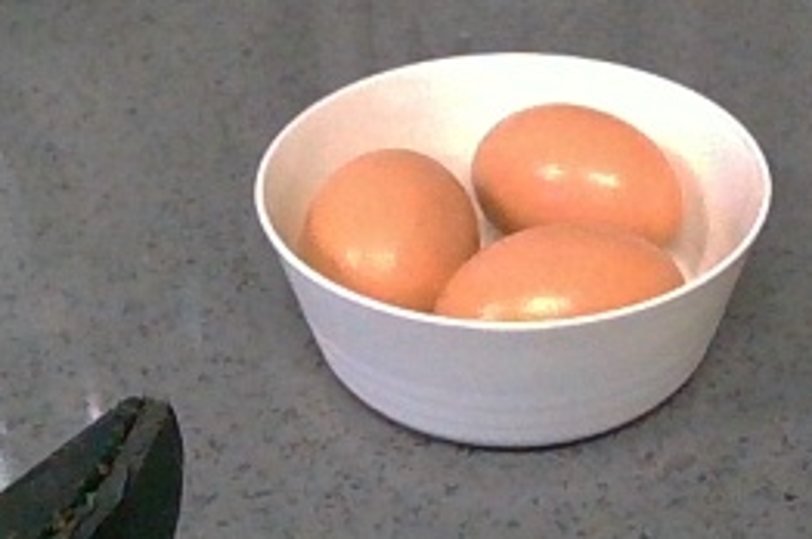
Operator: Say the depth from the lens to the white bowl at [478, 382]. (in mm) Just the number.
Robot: 251
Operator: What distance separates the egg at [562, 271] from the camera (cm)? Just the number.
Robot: 26.0
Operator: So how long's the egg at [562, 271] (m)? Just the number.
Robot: 0.049
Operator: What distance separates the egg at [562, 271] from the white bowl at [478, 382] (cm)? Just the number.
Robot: 2.9
